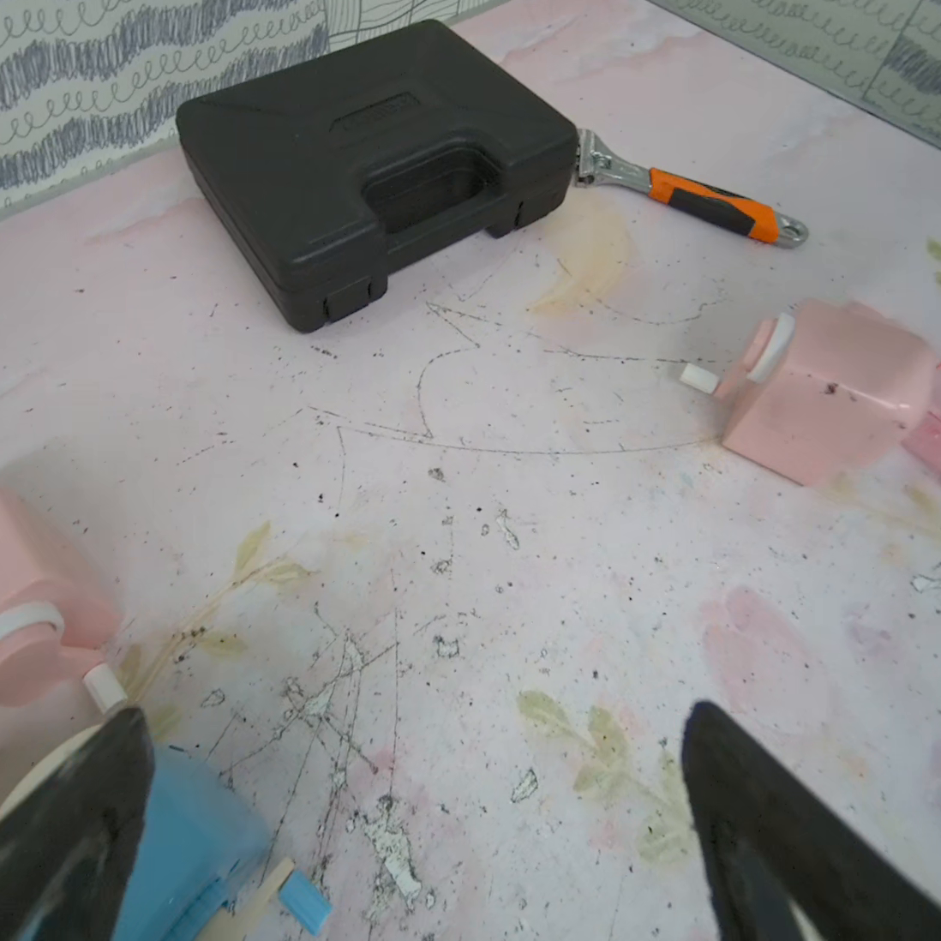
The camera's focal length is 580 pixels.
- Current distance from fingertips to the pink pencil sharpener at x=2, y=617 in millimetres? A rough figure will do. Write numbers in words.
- two hundred millimetres
